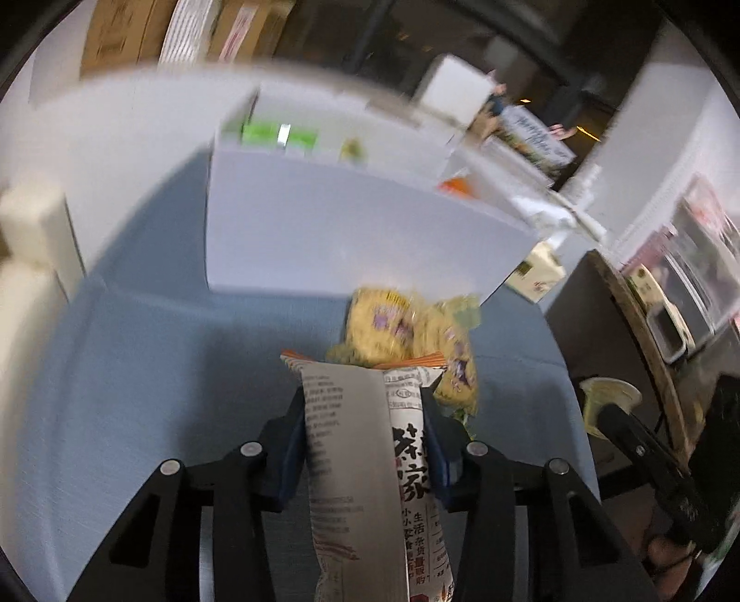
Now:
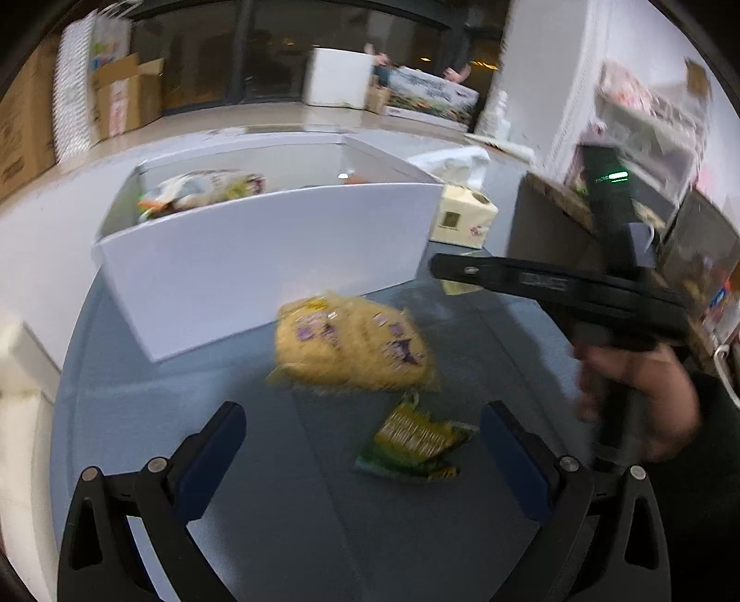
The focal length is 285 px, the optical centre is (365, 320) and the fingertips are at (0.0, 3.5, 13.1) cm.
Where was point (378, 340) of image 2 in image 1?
[445, 352]
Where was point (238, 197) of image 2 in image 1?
[353, 165]
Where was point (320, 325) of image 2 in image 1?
[396, 319]
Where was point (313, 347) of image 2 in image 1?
[384, 338]
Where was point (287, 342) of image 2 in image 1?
[361, 323]
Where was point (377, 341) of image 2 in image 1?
[444, 353]
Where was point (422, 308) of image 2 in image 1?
[476, 335]
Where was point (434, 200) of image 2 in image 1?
[528, 248]
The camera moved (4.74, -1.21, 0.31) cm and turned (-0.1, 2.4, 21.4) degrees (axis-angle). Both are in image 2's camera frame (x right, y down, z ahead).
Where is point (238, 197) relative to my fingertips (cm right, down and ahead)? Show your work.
In image 1: (353, 165)
Lens distortion: too large to triangulate
Depth ≈ 21.2 cm
Right of the camera ≈ -10.9 cm
Down from the camera ≈ -10.7 cm
From the fingertips = (right, down, depth) − fingertips = (-10.9, -10.7, 21.2) − (0.0, 3.5, 13.1) = (-10.9, -14.2, 8.1) cm
If I closed now, would that point be between the fingertips? no
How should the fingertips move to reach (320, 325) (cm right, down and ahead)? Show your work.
In image 1: (396, 319)
Lens distortion: small
With the camera's turn undone = (396, 319) rotated by (0.1, -2.4, -21.4) degrees = (382, 310)
Disparity in x = 382 − 320 = 62 px
Pixels from centre = 382 − 365 = 17 px
Depth = (focal length × move right − pixels from centre × move ahead) ÷ disparity = (285 × 4.74 − 17 × 0.31) ÷ 62 = (1350.9 − 5.27) ÷ 62 = 1345.63 ÷ 62 = 21.7 cm
Right of the camera = (x − centre x) × depth ÷ focal length = (320 − 365) × 21.7 ÷ 285 = -3.4 cm
Down from the camera = (y − centre y) × depth ÷ focal length = (325 − 320) × 21.7 ÷ 285 = 0.4 cm
From the fingertips = (right, down, depth) − fingertips = (-3.4, 0.4, 21.7) − (0.0, 3.5, 13.1) = (-3.4, -3.1, 8.6) cm
If I closed now, would that point be between the fingertips? no
